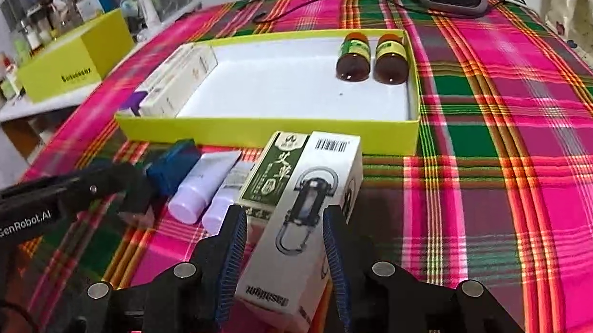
1. gripper aperture needed for the small brown bottle at (352, 67)?
a. 1.7 cm
b. 2.9 cm
b. 2.9 cm
2. From where the camera stands, is the green box at (75, 61) or the white box at (314, 171) closer?
a. the green box
b. the white box
b. the white box
3. What depth would a depth sensor at the camera report for the small brown bottle at (352, 67)?
a. 14.8 cm
b. 26.7 cm
b. 26.7 cm
4. Judging from the image, how far is the green box at (75, 61) from the white box at (314, 171)?
a. 77.3 cm
b. 113.6 cm
c. 35.8 cm
d. 52.6 cm
d. 52.6 cm
